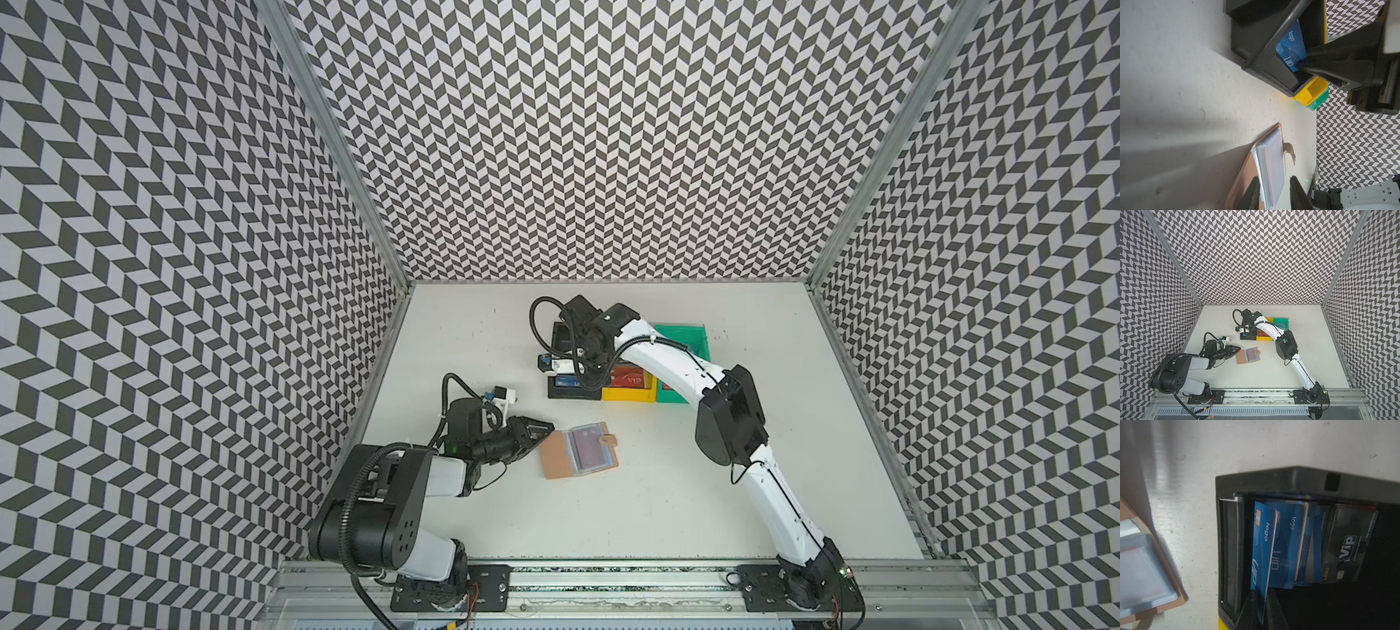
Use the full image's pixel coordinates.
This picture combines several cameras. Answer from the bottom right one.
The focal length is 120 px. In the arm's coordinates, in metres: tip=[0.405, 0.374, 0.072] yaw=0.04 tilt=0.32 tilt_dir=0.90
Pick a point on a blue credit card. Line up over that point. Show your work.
Blue credit card: pixel (1262, 547)
Where the gripper would land: (1257, 596)
Error right in the picture ≈ 0.002 m
Error up in the picture ≈ 0.042 m
Picture right, in the arm's axes = (cos(yaw), sin(yaw)) = (cos(0.04), sin(0.04)) = (0.999, 0.040)
Picture up, in the arm's axes = (-sin(yaw), cos(yaw)) = (-0.040, 0.999)
Move = error right * picture right + error up * picture up = 0.002 * (0.999, 0.040) + 0.042 * (-0.040, 0.999) = (0.000, 0.042) m
Goal = tip + move = (0.405, 0.374) + (0.000, 0.042) = (0.405, 0.416) m
Distance to move = sqrt(0.000^2 + 0.042^2) = 0.042 m
Lined up to begin with (within 0.02 m)? 0.042 >= 0.02, so no
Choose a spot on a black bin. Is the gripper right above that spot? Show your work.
Black bin: pixel (1277, 474)
Where the gripper would land: (1257, 596)
Error right in the picture ≈ 0.002 m
Error up in the picture ≈ 0.082 m
Picture right, in the arm's axes = (cos(yaw), sin(yaw)) = (cos(0.04), sin(0.04)) = (0.999, 0.040)
Picture up, in the arm's axes = (-sin(yaw), cos(yaw)) = (-0.040, 0.999)
Move = error right * picture right + error up * picture up = 0.002 * (0.999, 0.040) + 0.082 * (-0.040, 0.999) = (-0.001, 0.082) m
Goal = tip + move = (0.405, 0.374) + (-0.001, 0.082) = (0.404, 0.456) m
Distance to move = sqrt((-0.001)^2 + 0.082^2) = 0.082 m
Lined up (within 0.02 m)? 0.082 >= 0.02, so no
